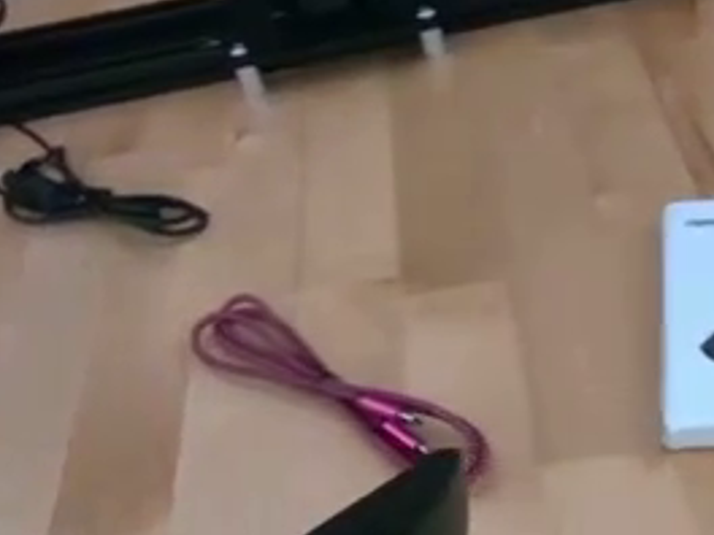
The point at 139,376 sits 400 mm from the camera.
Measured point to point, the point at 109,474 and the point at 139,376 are 48 mm apart.
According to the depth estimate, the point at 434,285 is 391 mm from the camera.
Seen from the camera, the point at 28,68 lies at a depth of 580 mm.
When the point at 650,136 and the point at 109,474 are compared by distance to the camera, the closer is the point at 109,474.
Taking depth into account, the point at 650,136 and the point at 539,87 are 75 mm apart.
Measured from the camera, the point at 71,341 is 428 mm away.
